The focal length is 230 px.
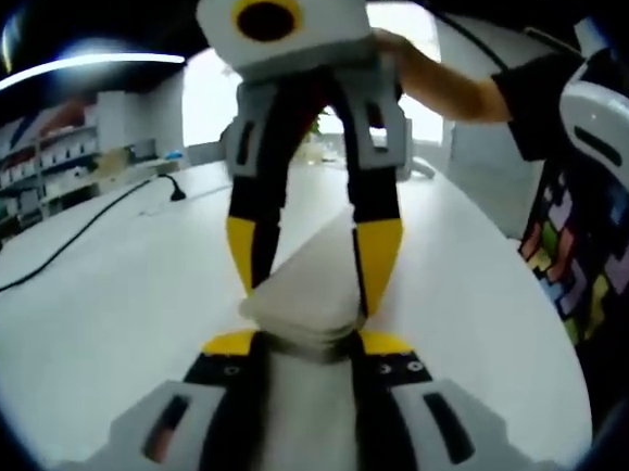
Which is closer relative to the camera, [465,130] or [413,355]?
[413,355]

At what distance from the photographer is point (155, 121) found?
3.505m

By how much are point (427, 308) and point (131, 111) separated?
5.593m

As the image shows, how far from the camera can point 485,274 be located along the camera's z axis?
17.7cm

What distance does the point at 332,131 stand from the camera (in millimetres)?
2521

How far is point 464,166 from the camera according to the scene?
1.756 m

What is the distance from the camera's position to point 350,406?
82 millimetres

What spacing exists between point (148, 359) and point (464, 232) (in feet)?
1.197

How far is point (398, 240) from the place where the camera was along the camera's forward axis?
9.3cm

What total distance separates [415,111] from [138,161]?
351.8 centimetres

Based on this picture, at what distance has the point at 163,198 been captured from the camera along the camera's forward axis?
43.6cm

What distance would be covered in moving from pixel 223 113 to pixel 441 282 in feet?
12.296

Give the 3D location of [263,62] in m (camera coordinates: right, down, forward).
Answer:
(-0.025, -0.088, 0.089)

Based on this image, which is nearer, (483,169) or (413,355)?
(413,355)

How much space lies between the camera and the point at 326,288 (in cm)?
11.6

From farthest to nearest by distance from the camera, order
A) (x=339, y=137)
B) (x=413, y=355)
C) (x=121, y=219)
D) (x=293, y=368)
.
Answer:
(x=339, y=137), (x=121, y=219), (x=293, y=368), (x=413, y=355)

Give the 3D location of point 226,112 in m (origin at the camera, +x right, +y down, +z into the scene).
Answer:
(-1.348, -1.905, 2.963)

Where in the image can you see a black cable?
(86, 227)
